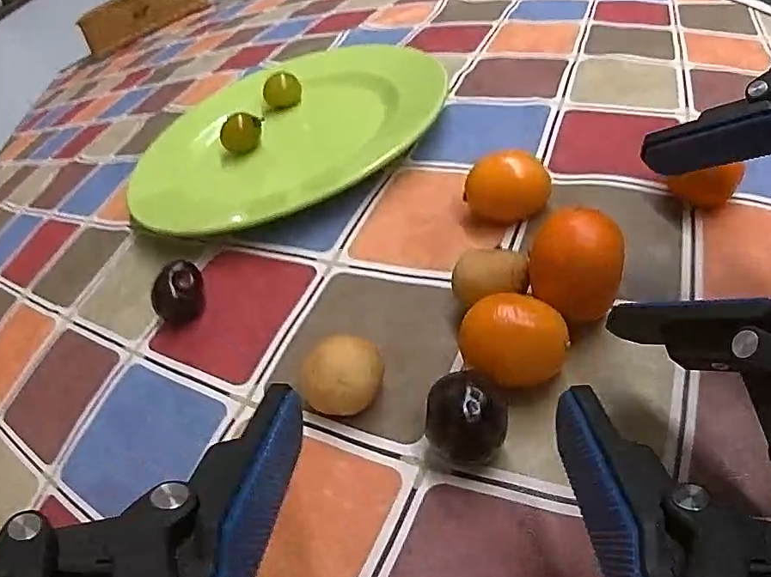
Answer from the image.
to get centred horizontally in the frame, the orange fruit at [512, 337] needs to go left.
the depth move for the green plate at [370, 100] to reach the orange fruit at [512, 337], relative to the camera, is closer
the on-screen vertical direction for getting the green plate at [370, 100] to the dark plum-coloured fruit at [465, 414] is down
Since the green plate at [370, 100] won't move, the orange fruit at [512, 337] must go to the left in the image to meet it.
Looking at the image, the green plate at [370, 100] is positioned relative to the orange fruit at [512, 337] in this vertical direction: up.
